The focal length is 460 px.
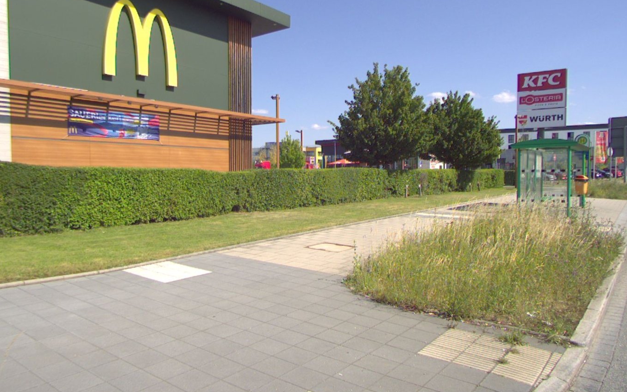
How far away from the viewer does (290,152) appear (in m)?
46.7

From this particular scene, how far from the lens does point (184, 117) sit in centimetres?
1994

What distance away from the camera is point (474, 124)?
30.7 meters

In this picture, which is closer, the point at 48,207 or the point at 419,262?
the point at 419,262

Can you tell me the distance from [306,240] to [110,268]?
4.29 meters

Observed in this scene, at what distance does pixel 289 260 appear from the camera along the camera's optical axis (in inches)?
303

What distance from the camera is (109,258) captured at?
282 inches

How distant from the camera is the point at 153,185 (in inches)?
462

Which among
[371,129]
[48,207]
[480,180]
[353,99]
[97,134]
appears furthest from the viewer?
[480,180]

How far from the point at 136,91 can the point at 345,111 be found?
10629 millimetres

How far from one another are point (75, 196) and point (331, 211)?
8171 millimetres

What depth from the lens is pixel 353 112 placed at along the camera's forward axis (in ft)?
79.9

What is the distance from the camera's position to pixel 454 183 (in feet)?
99.2

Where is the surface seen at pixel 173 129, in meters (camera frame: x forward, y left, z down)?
(19.45, 6.08, -2.77)

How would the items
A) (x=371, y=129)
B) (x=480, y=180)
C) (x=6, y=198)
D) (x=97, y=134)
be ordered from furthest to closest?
(x=480, y=180) > (x=371, y=129) > (x=97, y=134) > (x=6, y=198)

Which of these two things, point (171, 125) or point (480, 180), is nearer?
point (171, 125)

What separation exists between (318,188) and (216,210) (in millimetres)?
5190

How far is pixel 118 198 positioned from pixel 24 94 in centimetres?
675

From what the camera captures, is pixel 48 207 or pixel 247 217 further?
pixel 247 217

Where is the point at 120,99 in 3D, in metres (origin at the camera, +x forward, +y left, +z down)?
(16.33, 7.13, -3.45)

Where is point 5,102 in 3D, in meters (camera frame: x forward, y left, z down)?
(13.98, 9.98, -2.92)

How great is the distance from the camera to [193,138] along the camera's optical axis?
2034 centimetres

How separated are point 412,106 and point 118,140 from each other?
13.8 metres
